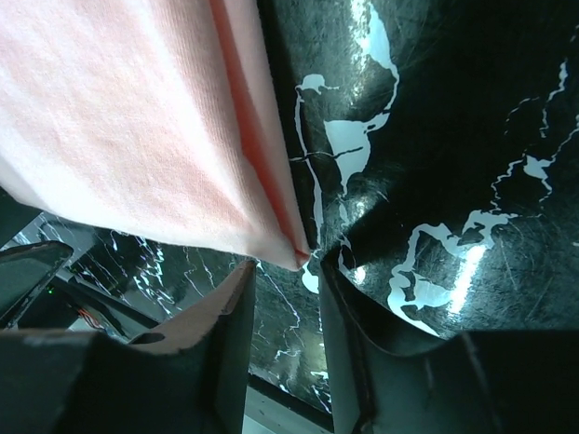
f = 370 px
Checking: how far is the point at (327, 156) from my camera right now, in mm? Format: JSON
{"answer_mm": 110}
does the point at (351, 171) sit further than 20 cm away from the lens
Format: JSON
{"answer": false}
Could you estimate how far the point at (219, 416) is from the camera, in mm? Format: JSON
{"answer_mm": 73}
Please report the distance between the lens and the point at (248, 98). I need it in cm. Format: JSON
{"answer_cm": 10.0}
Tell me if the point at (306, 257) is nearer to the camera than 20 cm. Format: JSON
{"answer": true}
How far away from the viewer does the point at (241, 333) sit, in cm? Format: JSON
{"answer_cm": 10.6}
